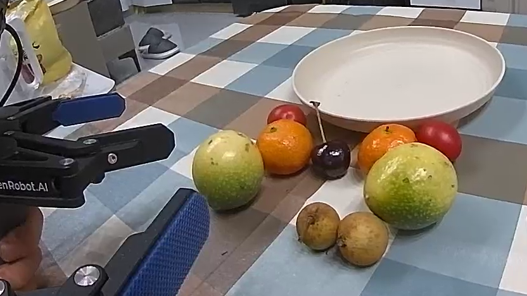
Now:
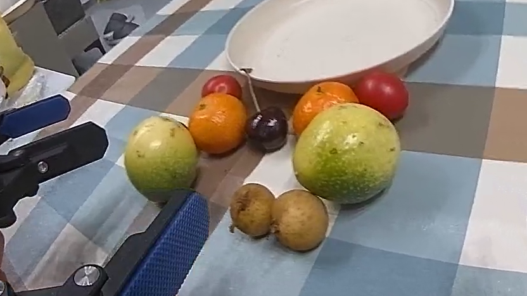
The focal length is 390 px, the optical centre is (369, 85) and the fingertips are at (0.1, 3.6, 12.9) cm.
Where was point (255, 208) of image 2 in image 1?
[324, 223]
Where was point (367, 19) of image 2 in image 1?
[423, 74]
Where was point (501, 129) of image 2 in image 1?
out of view
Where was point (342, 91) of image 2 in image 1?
[407, 133]
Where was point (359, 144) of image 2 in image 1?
[428, 177]
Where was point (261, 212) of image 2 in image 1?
[328, 228]
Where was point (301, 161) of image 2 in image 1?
[374, 187]
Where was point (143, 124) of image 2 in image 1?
[218, 135]
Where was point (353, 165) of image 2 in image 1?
[421, 194]
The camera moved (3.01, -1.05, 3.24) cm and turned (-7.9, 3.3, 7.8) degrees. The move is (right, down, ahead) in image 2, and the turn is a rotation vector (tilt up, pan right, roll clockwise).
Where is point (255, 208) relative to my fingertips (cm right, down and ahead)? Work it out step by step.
Same point in image 1: (324, 223)
Lens distortion: too large to triangulate
Depth by eye ≈ 19.3 cm
Right of the camera ≈ -6.0 cm
Down from the camera ≈ 6.5 cm
Offset = (right, down, depth) - fingertips = (-6.0, 6.5, 19.3) - (0.1, 3.6, 12.9) = (-6.1, 2.9, 6.4) cm
If I closed now, would that point be between the fingertips? no
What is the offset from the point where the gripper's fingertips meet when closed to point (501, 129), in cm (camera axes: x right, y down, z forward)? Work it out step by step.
Same point in image 1: out of view, so can't triangulate
Depth by eye ≈ 23.5 cm
Right of the camera ≈ 8.3 cm
Down from the camera ≈ 2.8 cm
Offset = (right, down, depth) - fingertips = (8.3, 2.8, 23.5) - (0.1, 3.6, 12.9) = (8.2, -0.8, 10.6) cm
If I closed now, would that point be between the fingertips? no
